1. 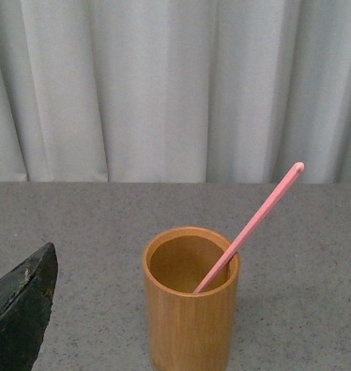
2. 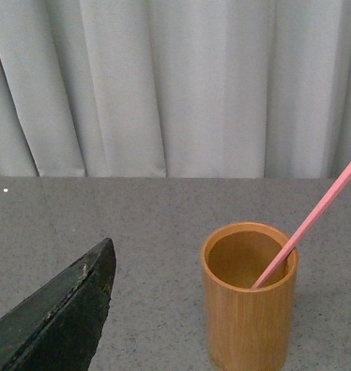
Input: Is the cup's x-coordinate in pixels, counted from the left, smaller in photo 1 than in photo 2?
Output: Yes.
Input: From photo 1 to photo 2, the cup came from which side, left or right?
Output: Left.
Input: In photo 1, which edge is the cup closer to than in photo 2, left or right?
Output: Left.
